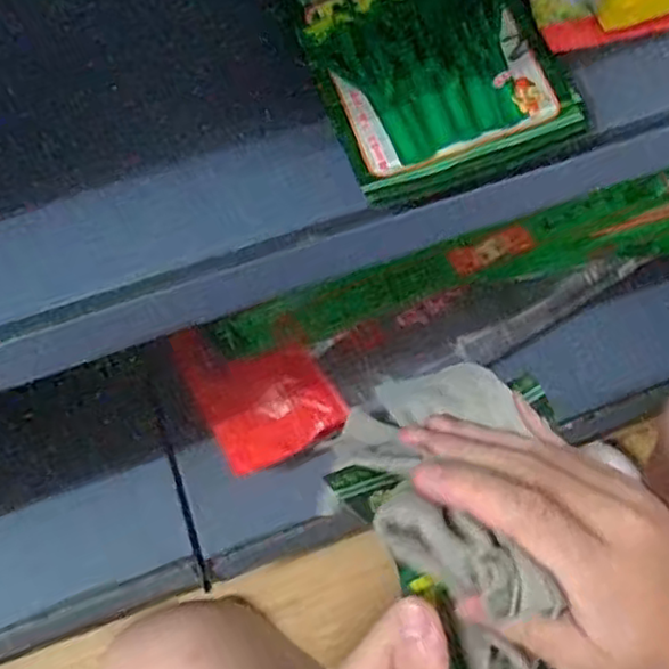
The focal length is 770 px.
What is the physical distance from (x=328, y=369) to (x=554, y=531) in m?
0.500

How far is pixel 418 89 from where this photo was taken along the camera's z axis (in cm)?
43.9

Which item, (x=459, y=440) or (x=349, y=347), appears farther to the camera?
(x=349, y=347)

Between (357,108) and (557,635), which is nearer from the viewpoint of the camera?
(557,635)

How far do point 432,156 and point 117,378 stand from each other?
51.4cm

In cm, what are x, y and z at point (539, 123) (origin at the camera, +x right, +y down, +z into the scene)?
(11.5, -11.7, 42.6)

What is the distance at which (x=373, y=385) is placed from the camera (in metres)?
0.762

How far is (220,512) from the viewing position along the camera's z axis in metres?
0.803

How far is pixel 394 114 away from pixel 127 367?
1.610 ft

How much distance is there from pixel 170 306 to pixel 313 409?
0.228 m

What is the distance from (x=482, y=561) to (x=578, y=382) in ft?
2.113

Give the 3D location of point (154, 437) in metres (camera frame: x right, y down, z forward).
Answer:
(-0.187, 0.110, 0.842)

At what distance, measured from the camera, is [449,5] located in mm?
457

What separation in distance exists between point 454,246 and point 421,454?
0.424 meters

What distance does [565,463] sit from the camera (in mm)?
300

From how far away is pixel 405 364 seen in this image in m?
0.783

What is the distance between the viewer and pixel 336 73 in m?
0.450

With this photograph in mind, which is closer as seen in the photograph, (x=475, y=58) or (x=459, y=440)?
(x=459, y=440)

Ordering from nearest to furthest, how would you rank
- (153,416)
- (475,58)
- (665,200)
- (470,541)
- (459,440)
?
1. (470,541)
2. (459,440)
3. (475,58)
4. (665,200)
5. (153,416)

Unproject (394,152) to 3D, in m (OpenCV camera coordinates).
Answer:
(0.035, -0.100, 0.429)

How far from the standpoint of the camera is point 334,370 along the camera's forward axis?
0.761 m

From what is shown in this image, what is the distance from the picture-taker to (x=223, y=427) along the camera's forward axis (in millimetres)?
766

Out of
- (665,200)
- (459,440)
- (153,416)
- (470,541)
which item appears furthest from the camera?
(153,416)
